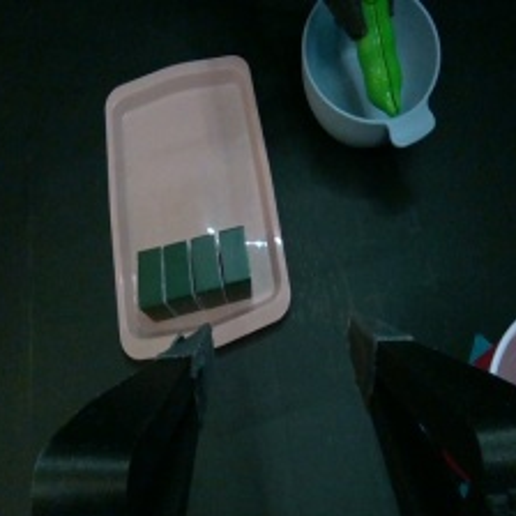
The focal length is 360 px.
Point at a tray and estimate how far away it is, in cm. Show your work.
Location: (171, 139)
Opposite edges: (110, 225), (275, 201)
Span in pixels = sqrt((275 - 110)**2 + (225 - 201)**2) = 167 px
Physical span ~ 15.3 cm
Depth = focal length * physical span / span in pixels = 360 * 15.3 / 167 = 33.0 cm
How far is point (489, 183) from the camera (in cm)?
34.7
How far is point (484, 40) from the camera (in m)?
0.390
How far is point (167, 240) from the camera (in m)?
0.337
